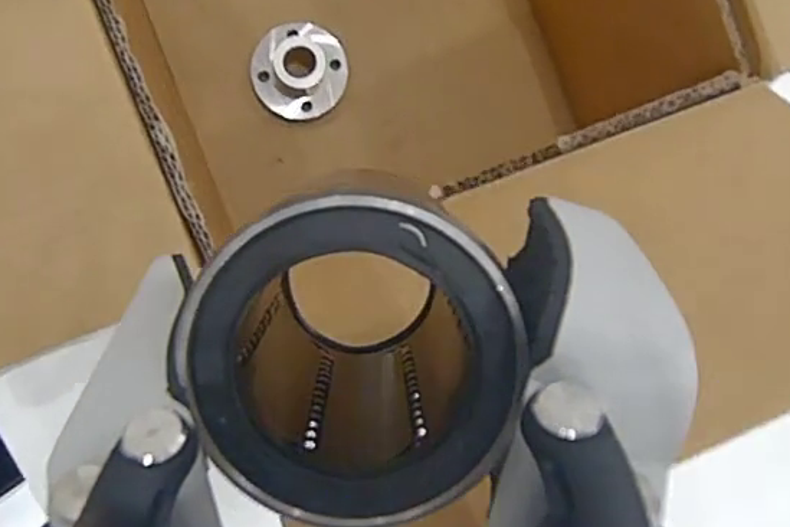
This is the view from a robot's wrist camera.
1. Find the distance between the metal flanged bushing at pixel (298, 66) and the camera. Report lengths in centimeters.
Approx. 39.6 cm
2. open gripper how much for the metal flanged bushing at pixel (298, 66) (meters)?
Approx. 0.056 m
